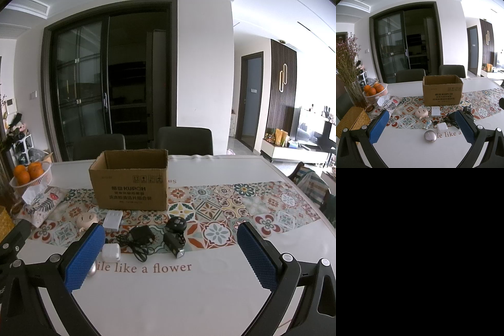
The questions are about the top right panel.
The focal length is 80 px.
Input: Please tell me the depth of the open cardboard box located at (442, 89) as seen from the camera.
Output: 42.5 centimeters
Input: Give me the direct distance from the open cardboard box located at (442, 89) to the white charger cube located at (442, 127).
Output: 20.4 centimeters
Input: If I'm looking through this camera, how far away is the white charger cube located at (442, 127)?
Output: 30.6 centimeters
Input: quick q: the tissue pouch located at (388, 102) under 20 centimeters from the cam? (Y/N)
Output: N
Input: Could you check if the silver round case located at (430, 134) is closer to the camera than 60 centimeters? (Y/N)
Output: Y
